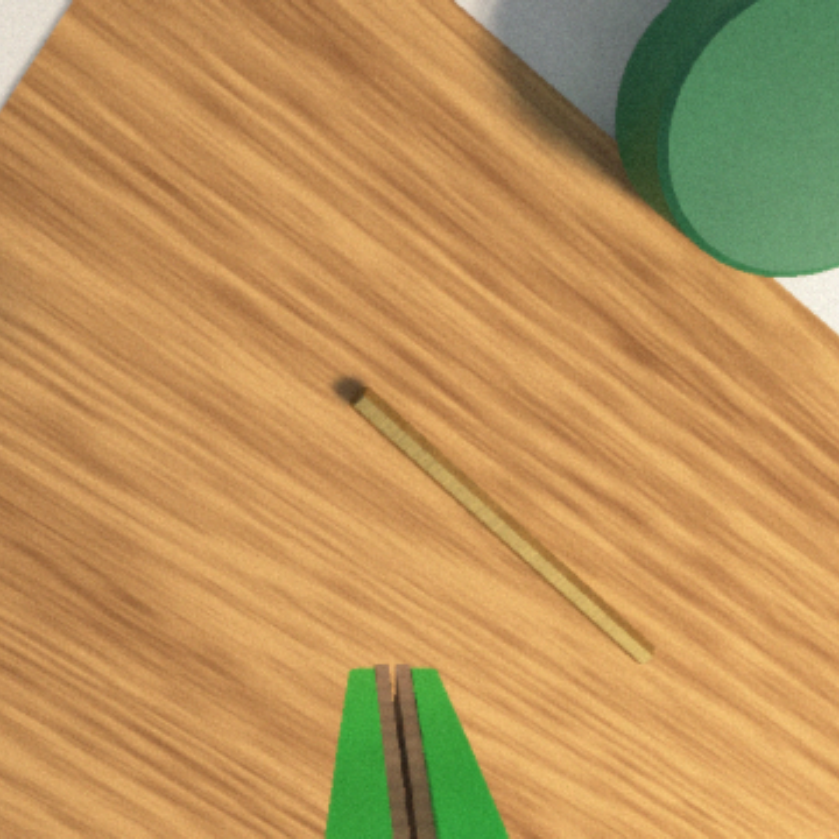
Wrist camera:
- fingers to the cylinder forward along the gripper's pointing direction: 37 mm
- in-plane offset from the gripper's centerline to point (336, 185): 6 mm to the left, 54 mm up
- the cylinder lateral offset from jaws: 56 mm to the right
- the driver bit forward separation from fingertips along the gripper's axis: 62 mm
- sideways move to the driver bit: 24 mm to the right
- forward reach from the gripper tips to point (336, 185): 63 mm
